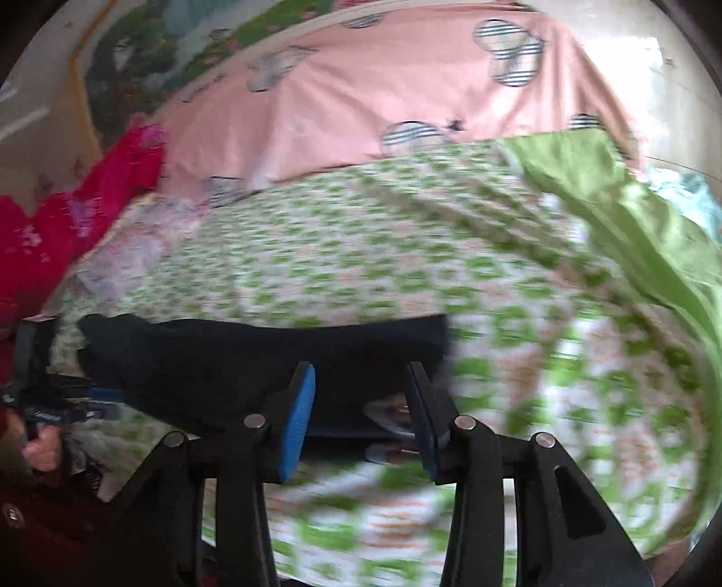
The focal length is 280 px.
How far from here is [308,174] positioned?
2.058ft

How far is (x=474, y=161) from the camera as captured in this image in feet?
1.543

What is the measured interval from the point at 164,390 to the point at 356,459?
25.9 centimetres

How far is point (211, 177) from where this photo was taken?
0.678 metres

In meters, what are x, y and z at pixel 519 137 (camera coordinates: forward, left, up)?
(0.459, -0.355, 0.353)

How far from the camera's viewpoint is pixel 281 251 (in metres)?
0.469

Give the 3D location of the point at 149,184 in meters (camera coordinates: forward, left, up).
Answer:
(0.661, 0.682, 0.375)

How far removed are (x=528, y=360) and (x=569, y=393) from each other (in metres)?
0.044

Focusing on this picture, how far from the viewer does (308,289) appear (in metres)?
0.363

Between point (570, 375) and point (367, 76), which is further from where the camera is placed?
point (367, 76)

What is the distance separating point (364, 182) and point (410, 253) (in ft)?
0.870

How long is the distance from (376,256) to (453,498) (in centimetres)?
31.0

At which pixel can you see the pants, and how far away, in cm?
(216, 361), 27.7 cm

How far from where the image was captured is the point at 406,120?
0.529m

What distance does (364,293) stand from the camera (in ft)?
1.031

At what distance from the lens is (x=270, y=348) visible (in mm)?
270

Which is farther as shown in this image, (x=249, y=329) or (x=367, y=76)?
(x=367, y=76)

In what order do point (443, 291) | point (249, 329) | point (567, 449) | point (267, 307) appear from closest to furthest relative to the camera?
point (567, 449) → point (443, 291) → point (249, 329) → point (267, 307)

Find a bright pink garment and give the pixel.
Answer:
[67,225]
